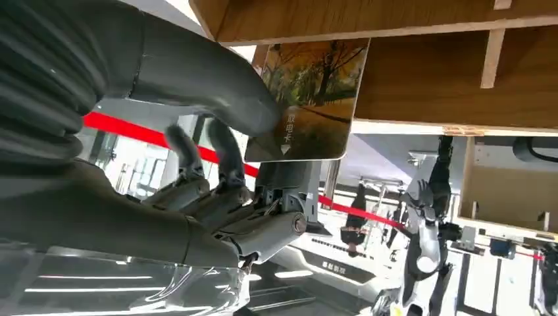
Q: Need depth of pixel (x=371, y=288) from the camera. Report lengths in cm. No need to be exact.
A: 678 cm.
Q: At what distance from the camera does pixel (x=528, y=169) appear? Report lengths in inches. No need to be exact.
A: 89 in.
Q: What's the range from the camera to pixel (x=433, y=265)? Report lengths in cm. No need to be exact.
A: 156 cm.
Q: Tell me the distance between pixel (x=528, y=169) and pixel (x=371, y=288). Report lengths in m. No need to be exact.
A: 5.43 m.
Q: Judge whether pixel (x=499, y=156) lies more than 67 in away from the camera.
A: Yes.
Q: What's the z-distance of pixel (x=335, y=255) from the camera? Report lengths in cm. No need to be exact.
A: 760 cm.
